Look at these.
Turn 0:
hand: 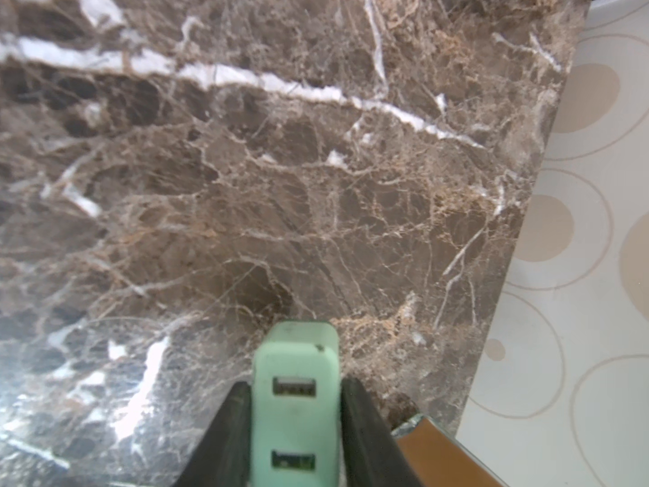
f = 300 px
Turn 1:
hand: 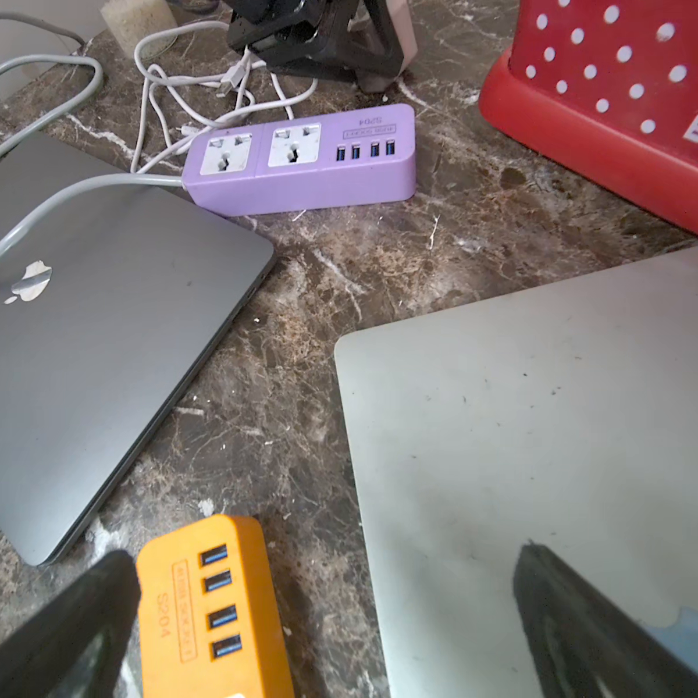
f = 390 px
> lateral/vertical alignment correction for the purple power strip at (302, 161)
1.8 centimeters left, then 7.5 centimeters up
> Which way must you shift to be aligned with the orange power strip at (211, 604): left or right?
Left
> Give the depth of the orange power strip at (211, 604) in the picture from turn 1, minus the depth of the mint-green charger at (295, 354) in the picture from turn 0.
7.5 centimeters
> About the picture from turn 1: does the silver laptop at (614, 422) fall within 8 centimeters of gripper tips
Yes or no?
No
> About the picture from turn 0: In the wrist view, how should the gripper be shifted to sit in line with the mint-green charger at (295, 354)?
0.1 centimeters left, then 1.9 centimeters up
